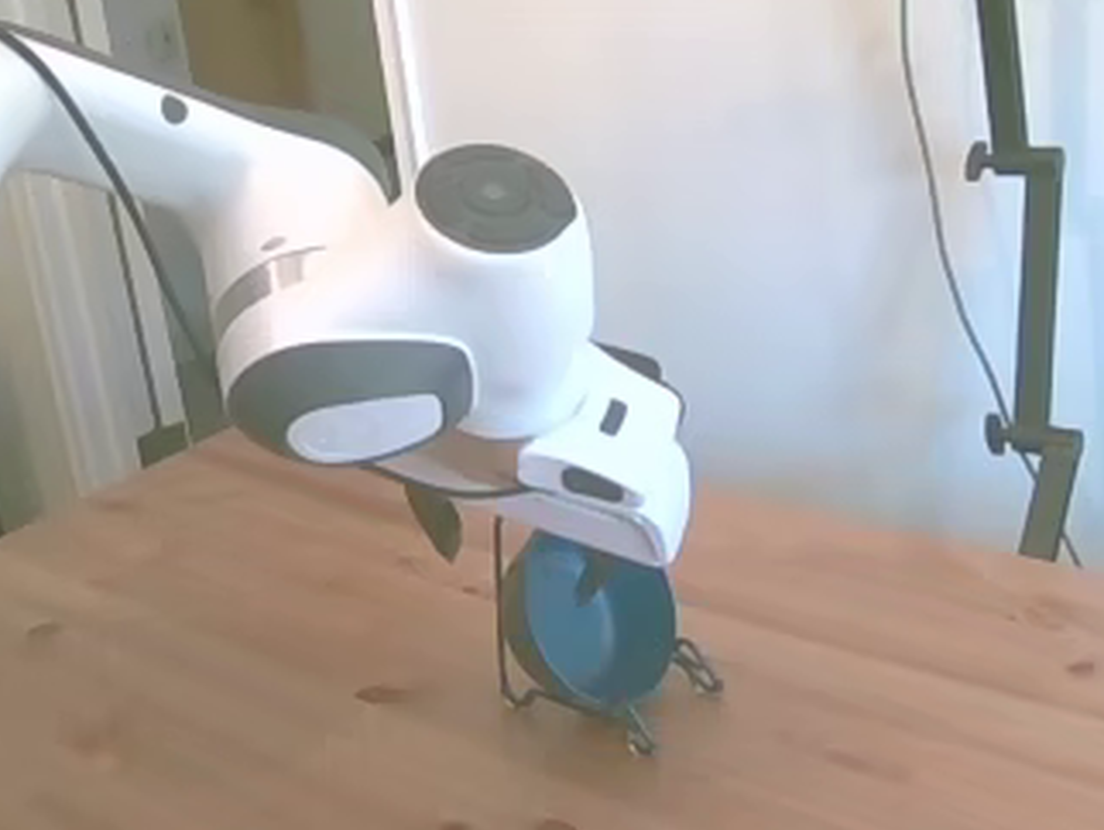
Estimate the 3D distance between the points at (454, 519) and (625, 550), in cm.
13.0
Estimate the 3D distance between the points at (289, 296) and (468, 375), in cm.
8.6
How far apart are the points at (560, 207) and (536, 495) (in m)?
0.206
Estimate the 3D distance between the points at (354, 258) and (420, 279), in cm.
3.2
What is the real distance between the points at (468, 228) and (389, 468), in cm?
24.7
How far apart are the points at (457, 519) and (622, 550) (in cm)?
13.1
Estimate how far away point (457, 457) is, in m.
0.674
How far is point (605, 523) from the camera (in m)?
0.713
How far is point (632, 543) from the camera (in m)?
0.717
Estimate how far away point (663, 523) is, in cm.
68.2
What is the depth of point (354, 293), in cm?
57.4
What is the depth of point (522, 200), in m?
0.576
